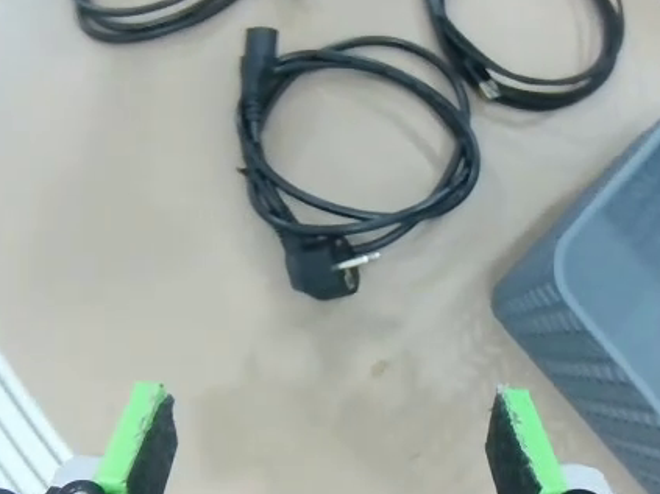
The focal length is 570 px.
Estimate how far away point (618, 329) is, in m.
0.366
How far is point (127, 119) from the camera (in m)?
0.356
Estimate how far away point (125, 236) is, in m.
0.341
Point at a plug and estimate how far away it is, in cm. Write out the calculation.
Location: (322, 265)
Endpoints: (330, 237), (330, 299)
Apparent span = 299 - 237 = 62 px
Actual span ≈ 3.6 cm
Distance from the camera = focal length * actual span / apparent span = 570 * 3.6 / 62 = 33.1 cm
